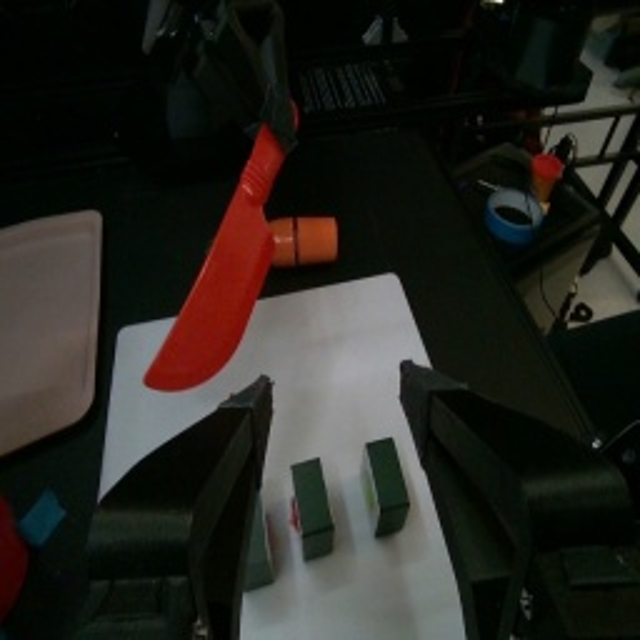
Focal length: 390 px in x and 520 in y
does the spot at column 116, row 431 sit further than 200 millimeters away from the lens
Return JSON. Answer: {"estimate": true}
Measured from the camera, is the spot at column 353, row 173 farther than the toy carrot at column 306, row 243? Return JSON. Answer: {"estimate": true}
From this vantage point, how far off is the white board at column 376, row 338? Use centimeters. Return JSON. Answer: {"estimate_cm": 32.6}
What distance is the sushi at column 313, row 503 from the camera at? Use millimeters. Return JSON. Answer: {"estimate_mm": 228}
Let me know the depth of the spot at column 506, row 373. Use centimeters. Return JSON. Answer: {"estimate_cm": 30.7}
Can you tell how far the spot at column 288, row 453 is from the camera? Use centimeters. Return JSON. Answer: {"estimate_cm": 27.8}
